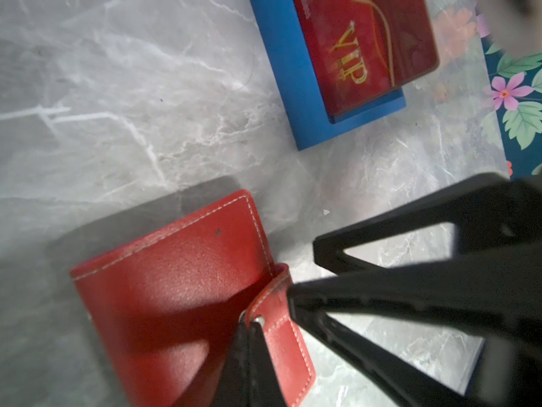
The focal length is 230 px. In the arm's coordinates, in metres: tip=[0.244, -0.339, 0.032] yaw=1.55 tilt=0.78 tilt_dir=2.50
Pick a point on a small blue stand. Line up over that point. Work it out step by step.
Small blue stand: at (275, 13)
Spot straight below the gripper: (227, 321)
Gap right in the image ≈ 0.017 m
Gap up in the image ≈ 0.152 m
Image right, in the arm's axes = (cos(yaw), sin(yaw)) = (cos(1.55), sin(1.55)) = (0.021, 1.000)
Image up, in the arm's axes = (-sin(yaw), cos(yaw)) = (-1.000, 0.021)
Move = gap right × image right + gap up × image up = 0.017 × (0.021, 1.000) + 0.152 × (-1.000, 0.021) = (-0.152, 0.020) m
New position = tip + move = (0.244, -0.339) + (-0.152, 0.020) = (0.092, -0.319) m
Distance to move = √((-0.152)² + 0.020²) = 0.153 m
Lined up already (within 0.02 m)? 0.153 ≥ 0.02, so no
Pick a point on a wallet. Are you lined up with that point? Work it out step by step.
Wallet: at (166, 291)
Spot straight below the gripper: (227, 321)
Gap right in the image ≈ -0.033 m
Gap up in the image ≈ 0.019 m
Image right, in the arm's axes = (cos(yaw), sin(yaw)) = (cos(1.55), sin(1.55)) = (0.021, 1.000)
Image up, in the arm's axes = (-sin(yaw), cos(yaw)) = (-1.000, 0.021)
Move = gap right × image right + gap up × image up = -0.033 × (0.021, 1.000) + 0.019 × (-1.000, 0.021) = (-0.020, -0.033) m
New position = tip + move = (0.244, -0.339) + (-0.020, -0.033) = (0.224, -0.372) m
Distance to move = √((-0.020)² + (-0.033)²) = 0.039 m
Lined up (within 0.02 m)? 0.039 ≥ 0.02, so no
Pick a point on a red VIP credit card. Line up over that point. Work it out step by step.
Red VIP credit card: at (370, 40)
Spot straight below the gripper: (227, 321)
Gap right in the image ≈ 0.057 m
Gap up in the image ≈ 0.134 m
Image right, in the arm's axes = (cos(yaw), sin(yaw)) = (cos(1.55), sin(1.55)) = (0.021, 1.000)
Image up, in the arm's axes = (-sin(yaw), cos(yaw)) = (-1.000, 0.021)
Move = gap right × image right + gap up × image up = 0.057 × (0.021, 1.000) + 0.134 × (-1.000, 0.021) = (-0.133, 0.060) m
New position = tip + move = (0.244, -0.339) + (-0.133, 0.060) = (0.111, -0.279) m
Distance to move = √((-0.133)² + 0.060²) = 0.146 m
Lined up already (within 0.02 m)? 0.146 ≥ 0.02, so no
